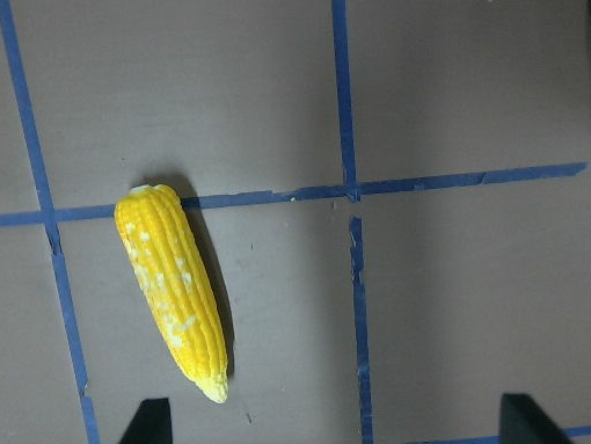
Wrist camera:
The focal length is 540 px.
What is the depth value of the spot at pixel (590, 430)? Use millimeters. 438 millimeters or so.
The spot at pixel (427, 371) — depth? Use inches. The depth is 16.5 inches.
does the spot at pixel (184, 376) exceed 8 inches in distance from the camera Yep
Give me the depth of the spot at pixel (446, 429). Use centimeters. 43.4 centimeters from the camera.
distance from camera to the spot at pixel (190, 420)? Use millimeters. 426 millimeters, roughly.
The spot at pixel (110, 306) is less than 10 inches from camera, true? Nope
